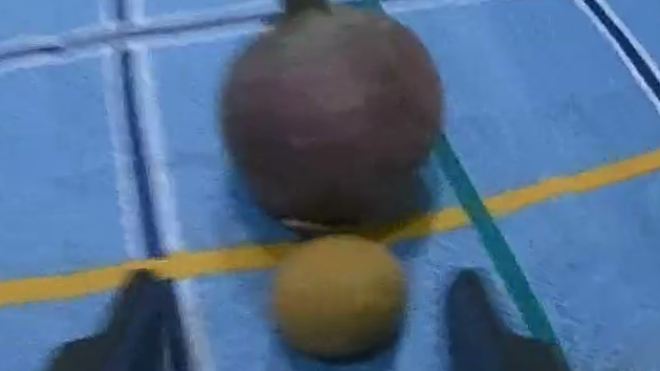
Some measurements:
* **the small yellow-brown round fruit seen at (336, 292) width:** 2.6 cm
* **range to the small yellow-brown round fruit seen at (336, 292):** 11.8 cm
